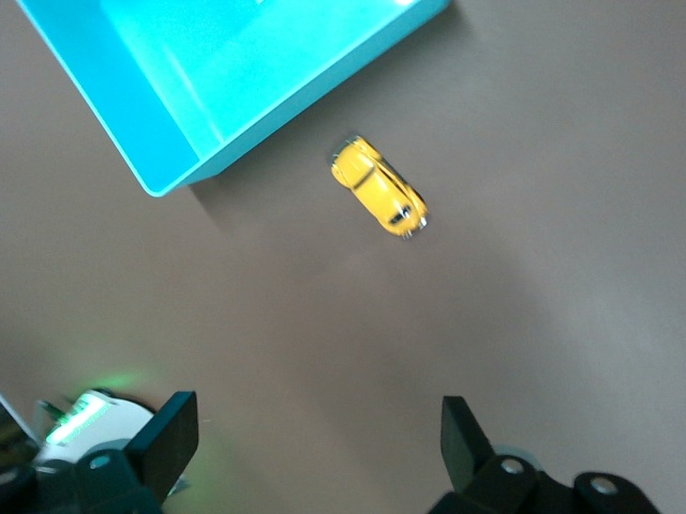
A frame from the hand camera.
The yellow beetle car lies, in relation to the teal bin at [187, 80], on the right side of it in the image.
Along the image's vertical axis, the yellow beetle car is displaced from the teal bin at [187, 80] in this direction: down.
